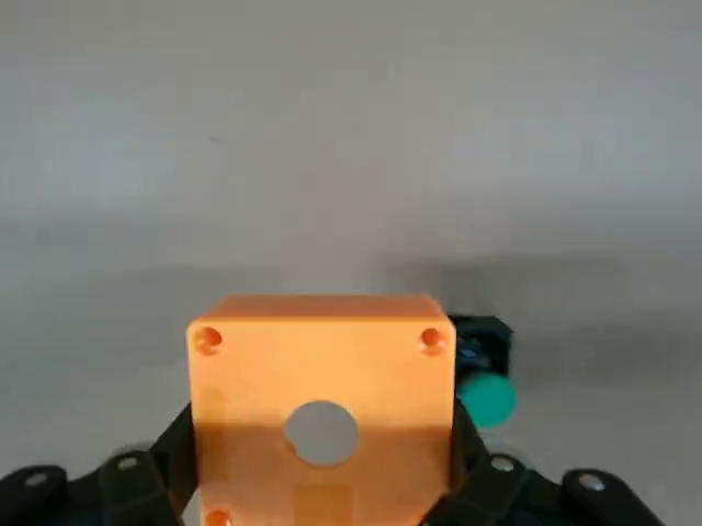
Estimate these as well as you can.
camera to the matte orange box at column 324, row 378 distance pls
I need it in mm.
Roughly 121 mm from the viewpoint.

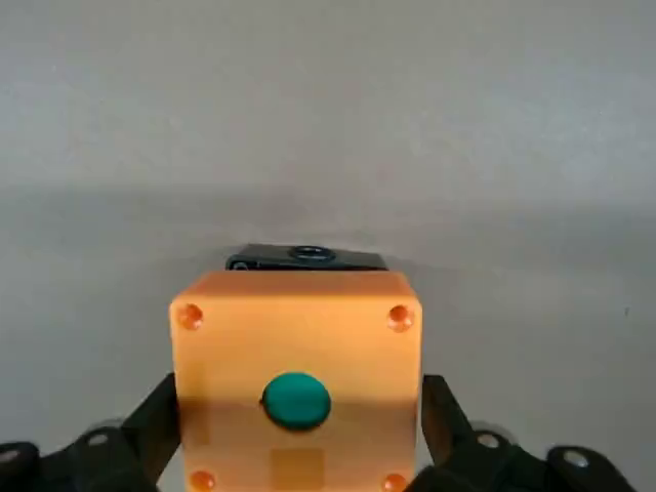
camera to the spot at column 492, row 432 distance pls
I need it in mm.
Roughly 98 mm from the viewpoint.

